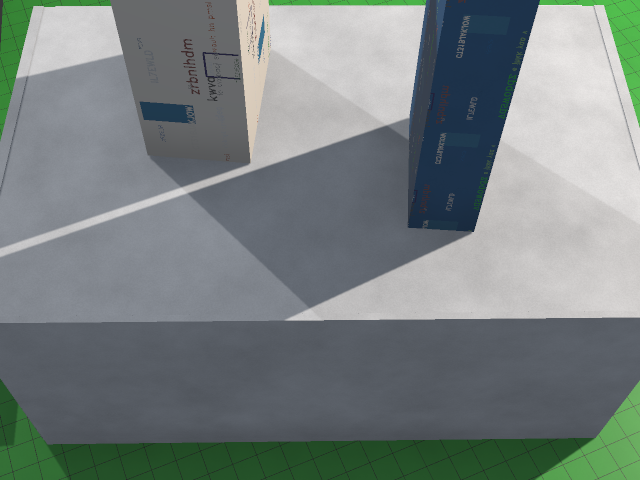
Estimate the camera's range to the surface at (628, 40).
82 centimetres.
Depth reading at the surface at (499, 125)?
41 centimetres.
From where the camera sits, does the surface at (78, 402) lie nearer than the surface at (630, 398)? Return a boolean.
True
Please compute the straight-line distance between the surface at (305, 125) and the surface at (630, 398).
31 centimetres.
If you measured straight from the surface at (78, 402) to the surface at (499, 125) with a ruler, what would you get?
31 centimetres.
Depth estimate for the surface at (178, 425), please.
57 centimetres.
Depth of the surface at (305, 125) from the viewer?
53 centimetres.
